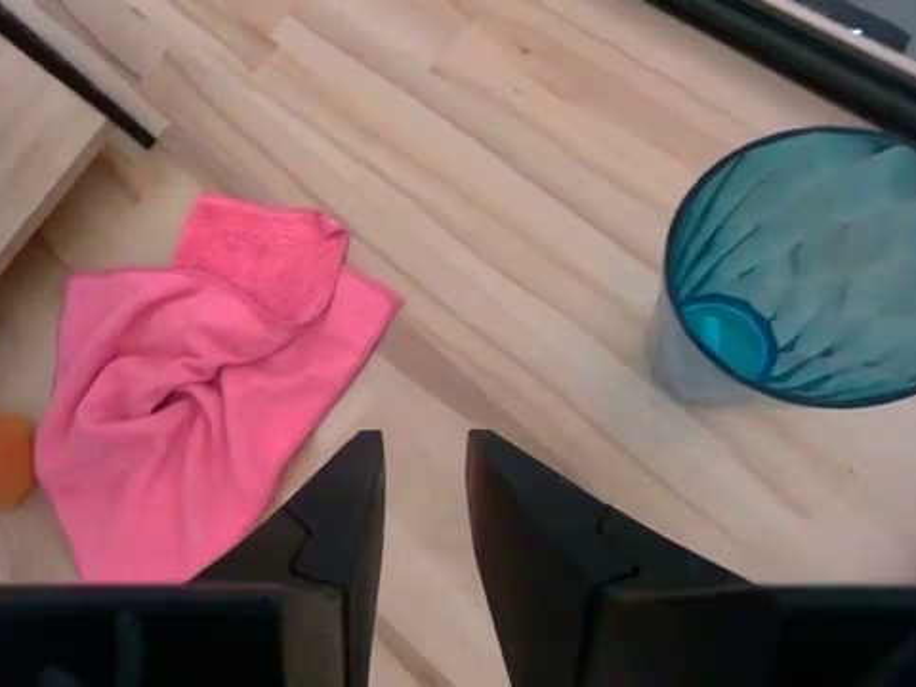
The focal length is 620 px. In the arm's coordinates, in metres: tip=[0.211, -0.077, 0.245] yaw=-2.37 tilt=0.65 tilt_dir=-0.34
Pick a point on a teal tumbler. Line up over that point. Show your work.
Teal tumbler: pixel (823, 313)
Going straight down, the gripper lands at: (536, 474)
Gap right in the image ≈ 0.133 m
Gap up in the image ≈ 0.070 m
Image right, in the arm's axes = (cos(yaw), sin(yaw)) = (cos(-2.37), sin(-2.37)) = (-0.717, -0.697)
Image up, in the arm's axes = (-sin(yaw), cos(yaw)) = (0.697, -0.717)
Move = gap right × image right + gap up × image up = 0.133 × (-0.717, -0.697) + 0.070 × (0.697, -0.717) = (-0.047, -0.143) m
Goal = tip + move = (0.211, -0.077) + (-0.047, -0.143) = (0.164, -0.220) m
Distance to move = √((-0.047)² + (-0.143)²) = 0.151 m
Lined up already (within 0.02 m)? 0.151 ≥ 0.02, so no
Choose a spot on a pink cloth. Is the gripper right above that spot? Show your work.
Pink cloth: pixel (216, 346)
Going straight down, the gripper lands at: (536, 474)
Gap right in the image ≈ -0.195 m
Gap up in the image ≈ 0.081 m
Image right, in the arm's axes = (cos(yaw), sin(yaw)) = (cos(-2.37), sin(-2.37)) = (-0.717, -0.697)
Image up, in the arm's axes = (-sin(yaw), cos(yaw)) = (0.697, -0.717)
Move = gap right × image right + gap up × image up = -0.195 × (-0.717, -0.697) + 0.081 × (0.697, -0.717) = (0.196, 0.078) m
Goal = tip + move = (0.211, -0.077) + (0.196, 0.078) = (0.407, 0.001) m
Distance to move = √(0.196² + 0.078²) = 0.211 m
Lined up (within 0.02 m)? 0.211 ≥ 0.02, so no
